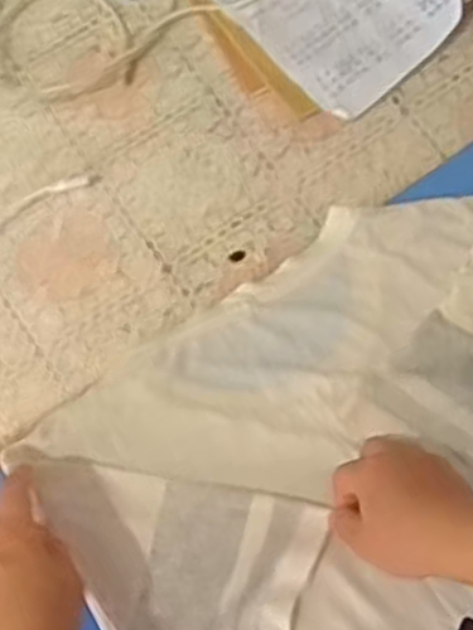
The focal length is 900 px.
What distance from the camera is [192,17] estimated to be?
0.757m

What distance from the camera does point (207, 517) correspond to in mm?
576

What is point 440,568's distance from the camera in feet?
1.487

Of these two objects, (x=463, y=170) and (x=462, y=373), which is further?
(x=463, y=170)

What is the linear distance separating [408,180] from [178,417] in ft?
0.827

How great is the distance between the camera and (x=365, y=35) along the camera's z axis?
729 millimetres

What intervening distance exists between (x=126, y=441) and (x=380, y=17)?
1.258 ft

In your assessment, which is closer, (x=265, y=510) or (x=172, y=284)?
(x=265, y=510)

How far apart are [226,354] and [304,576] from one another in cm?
16.0

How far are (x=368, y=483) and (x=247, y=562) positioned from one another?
10.1 centimetres

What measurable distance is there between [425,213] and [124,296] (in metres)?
0.222

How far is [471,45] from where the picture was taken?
724mm

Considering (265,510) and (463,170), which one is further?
(463,170)

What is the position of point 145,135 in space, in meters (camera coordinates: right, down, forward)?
(-0.066, -0.132, 0.728)

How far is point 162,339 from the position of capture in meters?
0.628

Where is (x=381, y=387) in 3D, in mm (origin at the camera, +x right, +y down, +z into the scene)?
(94, 47, 585)

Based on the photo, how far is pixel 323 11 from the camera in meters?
0.740

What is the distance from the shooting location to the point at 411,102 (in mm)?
709

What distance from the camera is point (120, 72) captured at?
0.753 meters

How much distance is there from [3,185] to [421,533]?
42.6cm

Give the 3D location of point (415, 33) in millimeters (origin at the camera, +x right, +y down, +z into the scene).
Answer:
(138, -211, 718)
